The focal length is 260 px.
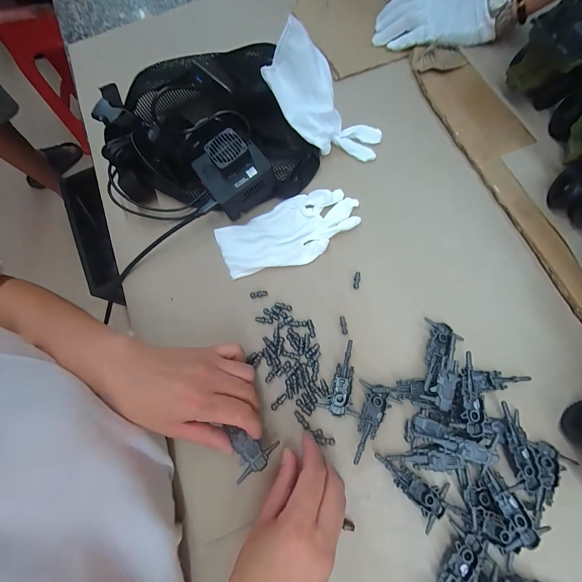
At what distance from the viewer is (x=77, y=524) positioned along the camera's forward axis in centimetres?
16.0

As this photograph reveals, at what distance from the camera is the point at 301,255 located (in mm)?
322

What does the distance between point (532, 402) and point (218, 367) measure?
0.33 meters

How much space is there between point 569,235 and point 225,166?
1.414 ft

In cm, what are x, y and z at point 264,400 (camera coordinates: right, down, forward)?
(-2.8, 11.7, 28.0)

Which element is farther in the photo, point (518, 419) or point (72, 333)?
point (518, 419)

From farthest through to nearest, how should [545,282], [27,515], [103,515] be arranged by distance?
[545,282], [103,515], [27,515]

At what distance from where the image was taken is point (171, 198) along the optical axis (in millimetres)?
353

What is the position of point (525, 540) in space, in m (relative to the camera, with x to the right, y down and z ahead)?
(0.206, 0.218, 0.229)

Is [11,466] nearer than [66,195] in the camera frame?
Yes

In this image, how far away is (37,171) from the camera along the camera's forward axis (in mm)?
975

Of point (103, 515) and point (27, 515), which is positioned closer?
point (27, 515)

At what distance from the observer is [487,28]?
413 mm

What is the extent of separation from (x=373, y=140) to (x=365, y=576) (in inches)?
19.48

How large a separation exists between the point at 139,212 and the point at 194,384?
0.24m

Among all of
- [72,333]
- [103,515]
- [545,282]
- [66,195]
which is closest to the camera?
[103,515]

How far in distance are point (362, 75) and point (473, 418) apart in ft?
1.70

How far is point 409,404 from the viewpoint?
27.6 centimetres

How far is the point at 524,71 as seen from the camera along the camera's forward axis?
366 mm

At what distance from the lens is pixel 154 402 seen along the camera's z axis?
0.20 m

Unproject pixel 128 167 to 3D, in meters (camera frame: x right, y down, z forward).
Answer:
(-0.199, -0.152, 0.321)

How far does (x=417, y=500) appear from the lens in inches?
9.84

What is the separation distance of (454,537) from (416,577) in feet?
0.16
